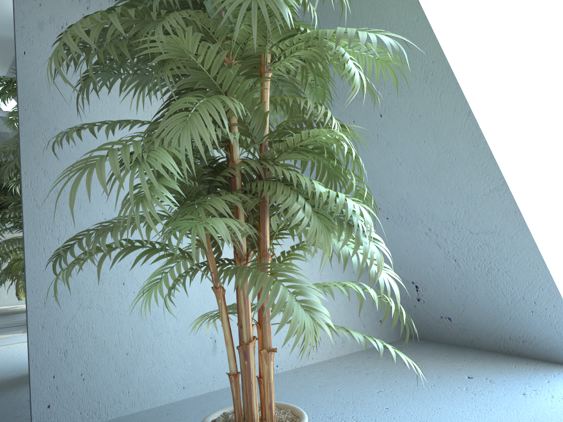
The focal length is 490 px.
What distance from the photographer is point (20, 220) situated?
1940mm

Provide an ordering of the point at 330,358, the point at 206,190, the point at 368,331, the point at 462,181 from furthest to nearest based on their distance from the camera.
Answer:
the point at 368,331 > the point at 330,358 > the point at 462,181 > the point at 206,190

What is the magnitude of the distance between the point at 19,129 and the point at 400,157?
1.62m

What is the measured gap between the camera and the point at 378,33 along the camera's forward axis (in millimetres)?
976

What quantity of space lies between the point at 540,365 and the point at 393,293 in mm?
871

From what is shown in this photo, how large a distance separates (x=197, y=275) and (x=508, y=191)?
4.71ft

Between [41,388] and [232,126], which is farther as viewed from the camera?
[41,388]

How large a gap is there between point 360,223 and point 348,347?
1934 millimetres

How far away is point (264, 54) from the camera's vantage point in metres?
1.29

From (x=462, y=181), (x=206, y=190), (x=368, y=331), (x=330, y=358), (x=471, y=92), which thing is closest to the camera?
(x=206, y=190)

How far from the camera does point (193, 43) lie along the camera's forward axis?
1069mm

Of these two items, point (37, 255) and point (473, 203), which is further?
point (473, 203)

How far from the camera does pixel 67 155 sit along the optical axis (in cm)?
205

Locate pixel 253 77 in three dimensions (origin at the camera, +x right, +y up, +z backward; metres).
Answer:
(-0.08, 0.37, -1.36)

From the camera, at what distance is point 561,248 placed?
2190mm

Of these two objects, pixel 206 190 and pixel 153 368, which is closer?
pixel 206 190

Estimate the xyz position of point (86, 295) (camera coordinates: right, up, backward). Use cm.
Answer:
(-82, -36, -205)

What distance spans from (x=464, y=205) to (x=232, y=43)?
1404 millimetres

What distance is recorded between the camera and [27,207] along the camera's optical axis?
1943 millimetres

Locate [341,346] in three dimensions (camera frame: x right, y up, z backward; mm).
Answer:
(350, -798, -2860)

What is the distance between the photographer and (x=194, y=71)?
1.15 m

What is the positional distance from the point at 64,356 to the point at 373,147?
5.33ft

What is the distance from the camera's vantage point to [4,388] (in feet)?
6.13
